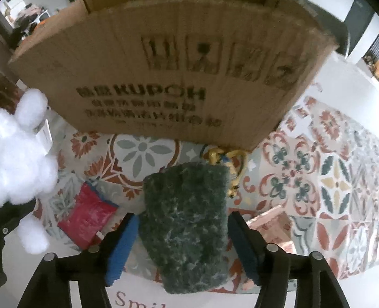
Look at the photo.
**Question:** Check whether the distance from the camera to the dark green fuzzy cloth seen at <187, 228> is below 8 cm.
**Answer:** no

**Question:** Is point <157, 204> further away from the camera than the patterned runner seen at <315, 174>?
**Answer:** no

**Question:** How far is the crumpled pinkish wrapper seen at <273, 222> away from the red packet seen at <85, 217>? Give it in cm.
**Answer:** approximately 20.2 cm

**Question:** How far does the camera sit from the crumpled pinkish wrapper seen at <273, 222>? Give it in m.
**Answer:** approximately 0.141 m

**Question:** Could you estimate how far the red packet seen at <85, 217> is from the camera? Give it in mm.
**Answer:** approximately 150 mm

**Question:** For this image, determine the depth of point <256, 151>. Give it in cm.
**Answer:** approximately 18.6 cm

